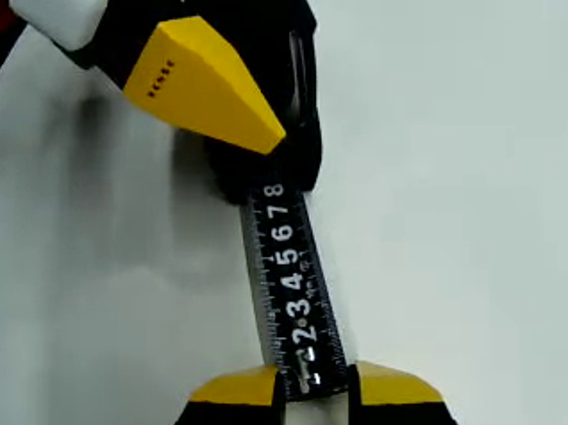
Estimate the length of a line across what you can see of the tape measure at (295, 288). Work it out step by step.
Actual size: about 2.3 cm
Opposite edges: (256, 298), (324, 281)
Apparent size = sqrt((324 - 256)^2 + (298 - 281)^2) = 70 px
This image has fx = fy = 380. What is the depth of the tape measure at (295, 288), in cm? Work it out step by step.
Distance = focal length * actual size / apparent size = 380 * 2.3 / 70 = 12.5 cm
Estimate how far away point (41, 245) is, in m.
0.150
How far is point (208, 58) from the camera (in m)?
0.103
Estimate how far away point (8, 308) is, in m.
0.132
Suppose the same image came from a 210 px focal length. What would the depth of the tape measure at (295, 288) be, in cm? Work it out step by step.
Distance = focal length * actual size / apparent size = 210 * 2.3 / 70 = 6.9 cm
